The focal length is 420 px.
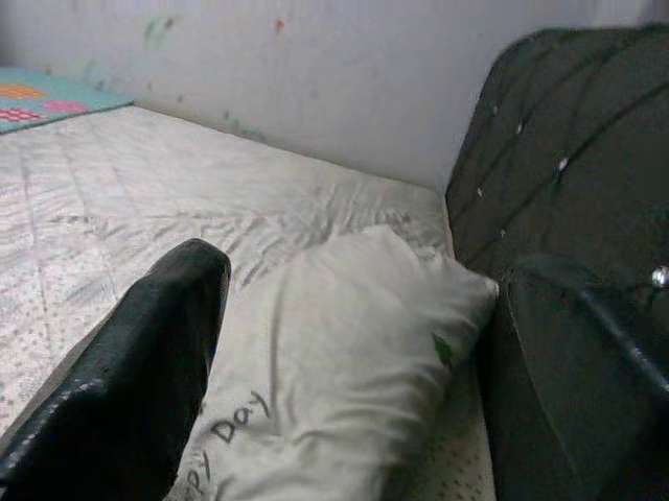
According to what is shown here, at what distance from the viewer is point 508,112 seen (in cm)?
98.1

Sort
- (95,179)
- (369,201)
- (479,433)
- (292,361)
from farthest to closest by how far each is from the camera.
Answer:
(369,201) → (95,179) → (479,433) → (292,361)

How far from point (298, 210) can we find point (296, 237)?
151 millimetres

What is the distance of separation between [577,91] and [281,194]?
75.2 centimetres

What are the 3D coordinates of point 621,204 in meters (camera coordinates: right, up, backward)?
(0.317, 0.049, -0.469)

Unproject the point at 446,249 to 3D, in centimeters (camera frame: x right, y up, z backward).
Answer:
(29.1, -0.5, -110.8)

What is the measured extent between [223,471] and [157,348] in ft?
1.218

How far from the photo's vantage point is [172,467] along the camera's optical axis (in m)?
0.073

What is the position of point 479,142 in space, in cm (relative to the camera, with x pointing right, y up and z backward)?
(40.1, 29.4, -117.9)

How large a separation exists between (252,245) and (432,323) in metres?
0.478

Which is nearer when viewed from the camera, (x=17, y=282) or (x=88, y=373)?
(x=88, y=373)

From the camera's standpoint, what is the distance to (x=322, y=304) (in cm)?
53.3

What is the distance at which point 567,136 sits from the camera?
642 millimetres

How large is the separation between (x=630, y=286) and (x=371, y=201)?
2.968ft

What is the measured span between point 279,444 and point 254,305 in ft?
0.600

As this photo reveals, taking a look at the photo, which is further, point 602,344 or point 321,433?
point 321,433

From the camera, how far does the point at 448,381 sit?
1.831 feet

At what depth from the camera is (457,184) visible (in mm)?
1318

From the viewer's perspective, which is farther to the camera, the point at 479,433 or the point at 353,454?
the point at 479,433

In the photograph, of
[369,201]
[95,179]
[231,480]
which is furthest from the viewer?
[369,201]

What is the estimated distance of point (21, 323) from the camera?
0.600 metres

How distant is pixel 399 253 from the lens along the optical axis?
0.705 m

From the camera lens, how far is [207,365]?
0.088 meters
